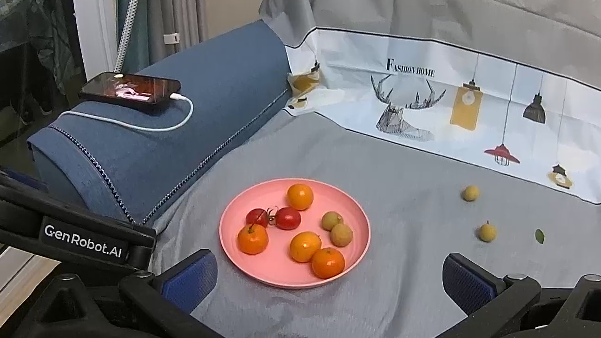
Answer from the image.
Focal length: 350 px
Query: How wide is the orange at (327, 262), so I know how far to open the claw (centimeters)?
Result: 4.0 centimeters
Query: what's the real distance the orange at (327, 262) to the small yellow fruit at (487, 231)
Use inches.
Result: 9.8 inches
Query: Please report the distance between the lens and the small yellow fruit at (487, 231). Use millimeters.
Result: 478 millimeters
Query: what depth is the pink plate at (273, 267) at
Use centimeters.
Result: 42.2 centimeters
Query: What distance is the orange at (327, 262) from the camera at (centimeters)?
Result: 40.1 centimeters
